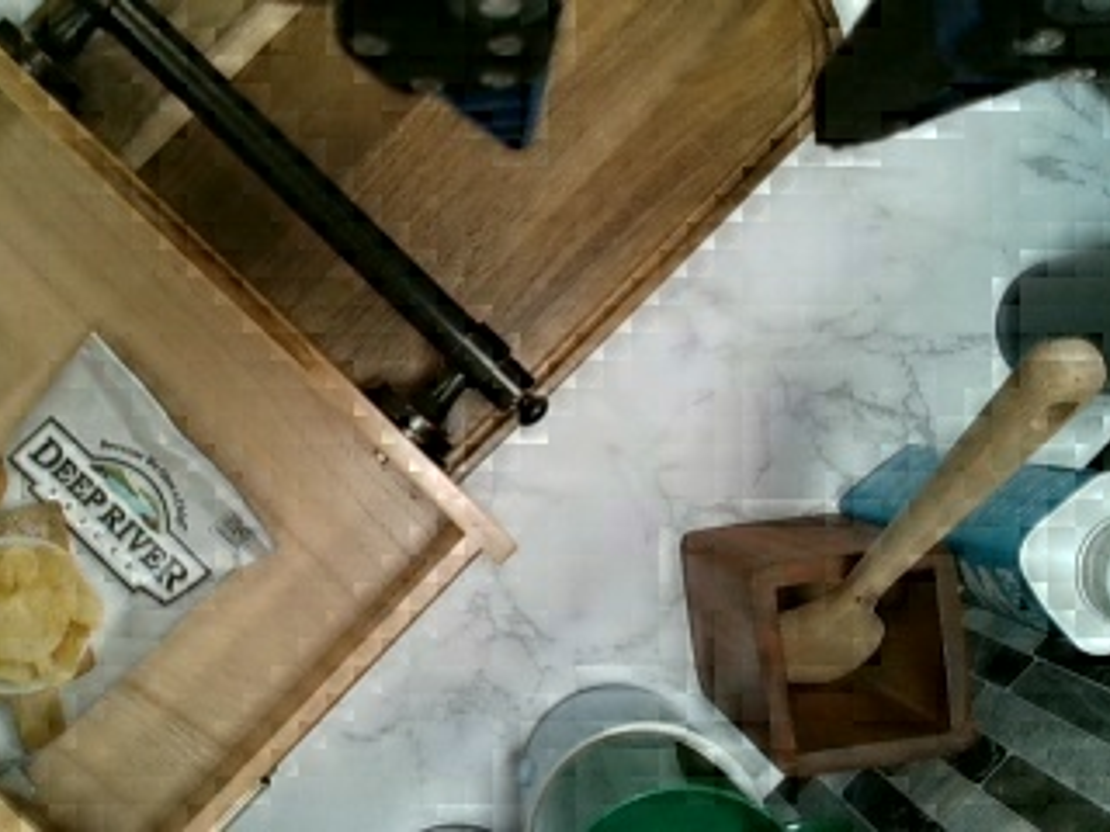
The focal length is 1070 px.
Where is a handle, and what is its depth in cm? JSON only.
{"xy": [1056, 383], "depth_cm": 29.5}
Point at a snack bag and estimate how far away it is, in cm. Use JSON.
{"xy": [60, 563], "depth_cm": 48.7}
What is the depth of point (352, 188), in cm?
54.2
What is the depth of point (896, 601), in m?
0.487
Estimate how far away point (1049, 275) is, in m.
0.550
